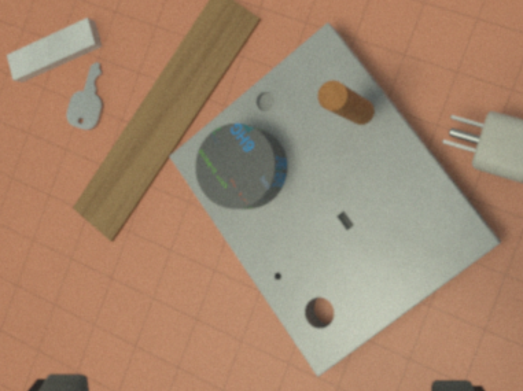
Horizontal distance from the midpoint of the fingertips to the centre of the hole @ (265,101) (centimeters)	13.2
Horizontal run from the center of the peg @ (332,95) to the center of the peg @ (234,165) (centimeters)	6.8
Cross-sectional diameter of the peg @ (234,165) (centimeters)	4.4
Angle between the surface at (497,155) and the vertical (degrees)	89
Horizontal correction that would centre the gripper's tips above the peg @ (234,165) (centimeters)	11.6
